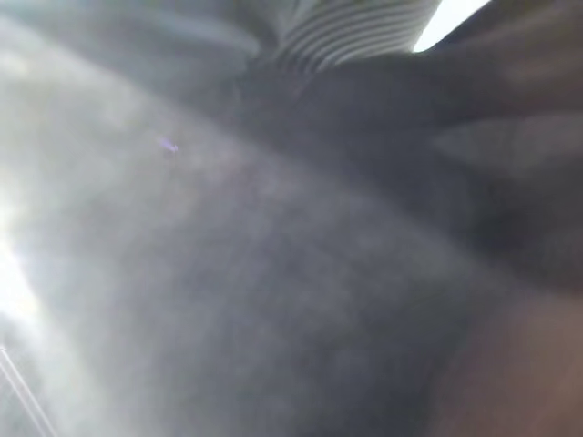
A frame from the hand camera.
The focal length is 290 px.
**the spot at pixel (x=62, y=91) further than 180 mm from cam
Answer yes or no.**
no

**Depth of the spot at pixel (x=284, y=191) from the viewer?**
about 89 mm

**Measure how much further back the spot at pixel (x=122, y=23) is relative to the spot at pixel (x=409, y=370).**
about 24 mm

**Along the viewing direction, how far away is the spot at pixel (x=576, y=185)?**
about 72 mm

**Camera-to-spot at pixel (x=40, y=153) range?**
about 92 mm

**The spot at pixel (x=179, y=342) is how far from the camera?**
about 75 mm

